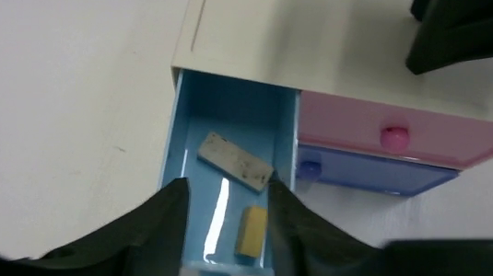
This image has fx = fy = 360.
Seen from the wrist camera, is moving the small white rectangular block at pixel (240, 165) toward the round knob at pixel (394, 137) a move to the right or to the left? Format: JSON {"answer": "right"}
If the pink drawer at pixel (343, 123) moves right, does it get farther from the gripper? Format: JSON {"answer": true}
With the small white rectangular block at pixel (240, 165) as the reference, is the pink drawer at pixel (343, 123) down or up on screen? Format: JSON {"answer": "up"}
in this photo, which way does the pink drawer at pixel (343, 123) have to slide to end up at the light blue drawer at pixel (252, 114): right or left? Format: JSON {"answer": "left"}
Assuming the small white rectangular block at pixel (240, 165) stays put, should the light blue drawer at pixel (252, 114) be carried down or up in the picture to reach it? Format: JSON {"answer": "down"}
